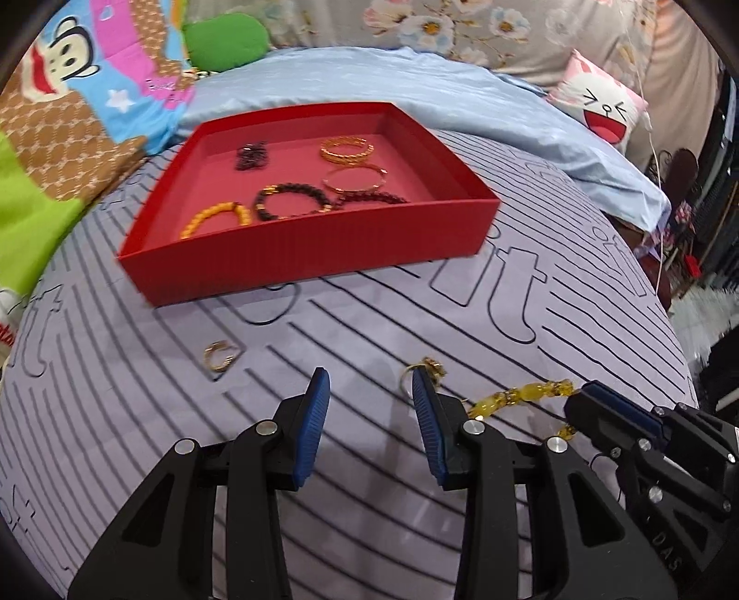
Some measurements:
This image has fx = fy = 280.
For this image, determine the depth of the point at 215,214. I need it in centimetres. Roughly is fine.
About 21 centimetres.
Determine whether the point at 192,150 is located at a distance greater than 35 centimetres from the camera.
No.
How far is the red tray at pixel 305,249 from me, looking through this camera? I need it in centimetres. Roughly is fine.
About 15 centimetres.
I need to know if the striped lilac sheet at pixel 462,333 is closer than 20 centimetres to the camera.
Yes.
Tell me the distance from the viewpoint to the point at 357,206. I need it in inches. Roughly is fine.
About 9 inches.
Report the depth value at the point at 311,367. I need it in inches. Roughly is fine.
About 6 inches.
